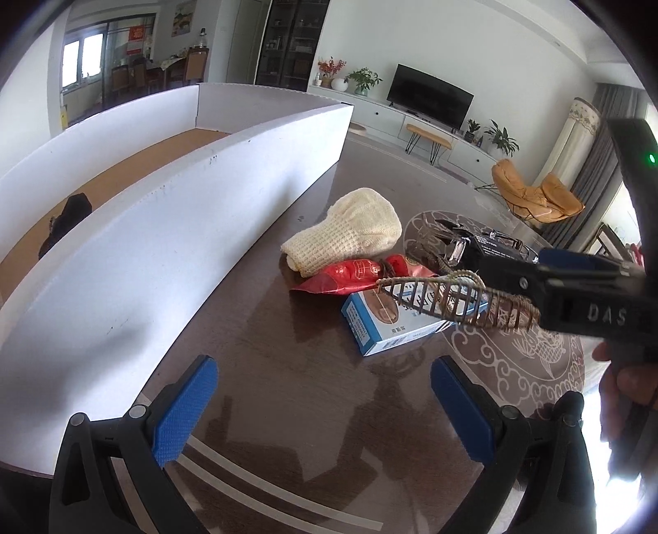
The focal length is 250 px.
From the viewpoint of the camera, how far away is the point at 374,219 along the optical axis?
0.201 metres

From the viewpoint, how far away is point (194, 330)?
153mm

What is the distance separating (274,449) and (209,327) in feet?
0.292

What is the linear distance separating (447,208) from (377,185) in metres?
0.126

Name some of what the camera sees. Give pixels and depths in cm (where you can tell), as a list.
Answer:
- gold hair clip (452, 304)
- long white open box (185, 214): 10.5 cm
- blue-and-white box (394, 324): 16.2 cm

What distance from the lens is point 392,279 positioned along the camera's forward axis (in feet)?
0.544

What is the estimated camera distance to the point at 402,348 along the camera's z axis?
179 mm

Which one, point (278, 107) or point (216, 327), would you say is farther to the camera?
point (278, 107)

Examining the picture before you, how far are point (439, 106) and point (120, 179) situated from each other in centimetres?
292.9

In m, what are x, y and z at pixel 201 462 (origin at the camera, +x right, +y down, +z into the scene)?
(-0.066, 0.097, 0.102)

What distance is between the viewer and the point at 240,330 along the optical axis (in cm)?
16.2

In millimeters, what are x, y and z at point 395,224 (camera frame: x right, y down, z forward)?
(61, -52, 206)

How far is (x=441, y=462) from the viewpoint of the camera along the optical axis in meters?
0.125

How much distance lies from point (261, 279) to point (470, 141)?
2973 mm

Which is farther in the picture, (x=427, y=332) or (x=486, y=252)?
(x=486, y=252)

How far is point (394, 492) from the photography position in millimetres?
109

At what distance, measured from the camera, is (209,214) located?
126 millimetres

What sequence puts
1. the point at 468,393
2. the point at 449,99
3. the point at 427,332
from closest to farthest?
the point at 468,393 → the point at 427,332 → the point at 449,99
